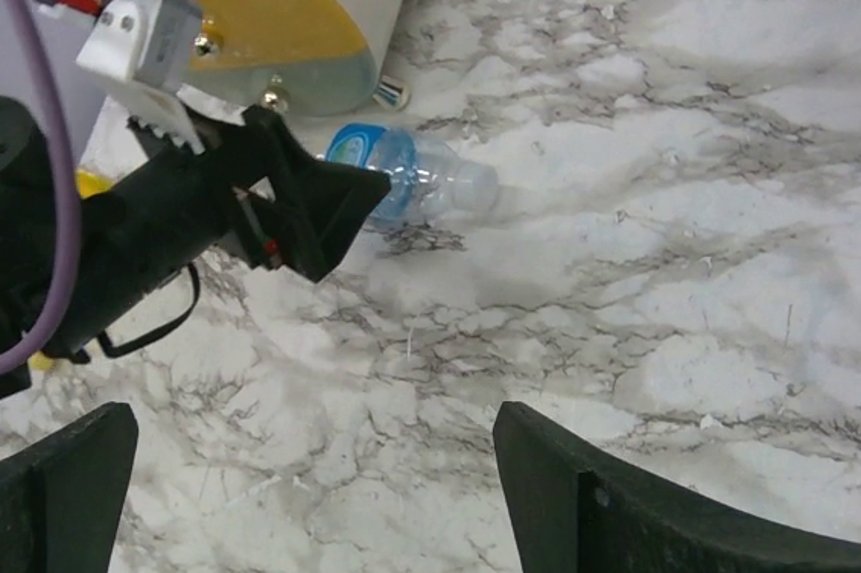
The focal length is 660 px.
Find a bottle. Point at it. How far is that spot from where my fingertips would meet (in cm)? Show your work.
Where the fingertips would meet: pixel (310, 414), depth: about 14.9 cm
Bottle: pixel (441, 183), depth: about 48.7 cm
Ahead = object depth - fingertip depth = 48.7 - 14.9 = 33.8 cm
Right of the fingertips: about 8.1 cm
Down from the fingertips: about -12.9 cm
Straight-line distance = sqrt(ahead^2 + right^2 + down^2) = sqrt(33.8^2 + 8.1^2 + (-12.9)^2) = 37.1 cm
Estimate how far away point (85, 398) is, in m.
0.67
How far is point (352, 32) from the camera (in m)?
0.42
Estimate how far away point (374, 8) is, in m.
0.44
